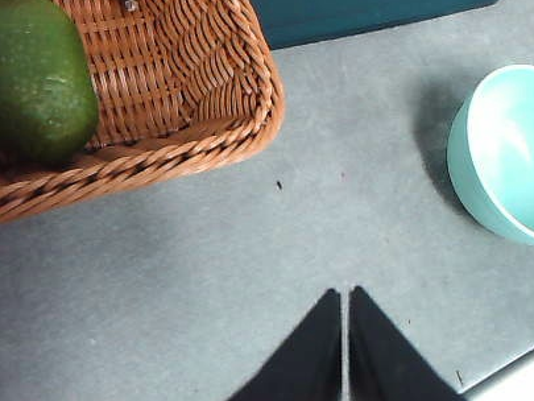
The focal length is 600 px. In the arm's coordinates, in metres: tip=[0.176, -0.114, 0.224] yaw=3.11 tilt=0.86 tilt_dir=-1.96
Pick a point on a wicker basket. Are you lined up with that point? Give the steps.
Wicker basket: pixel (185, 75)
Going straight down, the gripper lands at: (189, 385)
Error right in the image ≈ -0.023 m
Error up in the image ≈ 0.161 m
Image right, in the arm's axes = (cos(yaw), sin(yaw)) = (cos(3.11), sin(3.11)) = (-1.000, 0.032)
Image up, in the arm's axes = (-sin(yaw), cos(yaw)) = (-0.032, -1.000)
Move = error right × image right + error up × image up = -0.023 × (-1.000, 0.032) + 0.161 × (-0.032, -1.000) = (0.018, -0.162) m
Target = tip + move = (0.176, -0.114) + (0.018, -0.162) = (0.194, -0.276) m
Distance to move = √(0.018² + (-0.162)²) = 0.163 m
Lined up (within 0.02 m)? 0.163 ≥ 0.02, so no
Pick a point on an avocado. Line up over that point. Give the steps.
Avocado: pixel (29, 85)
Going straight down, the gripper lands at: (189, 385)
Error right in the image ≈ -0.089 m
Error up in the image ≈ 0.113 m
Image right, in the arm's axes = (cos(yaw), sin(yaw)) = (cos(3.11), sin(3.11)) = (-1.000, 0.032)
Image up, in the arm's axes = (-sin(yaw), cos(yaw)) = (-0.032, -1.000)
Move = error right × image right + error up × image up = -0.089 × (-1.000, 0.032) + 0.113 × (-0.032, -1.000) = (0.085, -0.116) m
Target = tip + move = (0.176, -0.114) + (0.085, -0.116) = (0.261, -0.230) m
Distance to move = √(0.085² + (-0.116)²) = 0.144 m
Lined up already (within 0.02 m)? 0.144 ≥ 0.02, so no
